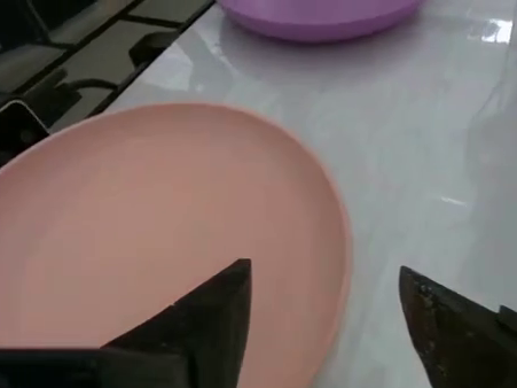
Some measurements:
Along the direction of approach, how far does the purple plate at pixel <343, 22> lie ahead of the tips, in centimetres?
approx. 21.2 centimetres
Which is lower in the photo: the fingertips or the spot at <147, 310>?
the spot at <147, 310>
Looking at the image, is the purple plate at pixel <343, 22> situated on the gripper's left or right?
right
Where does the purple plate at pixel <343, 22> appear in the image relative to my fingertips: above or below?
above
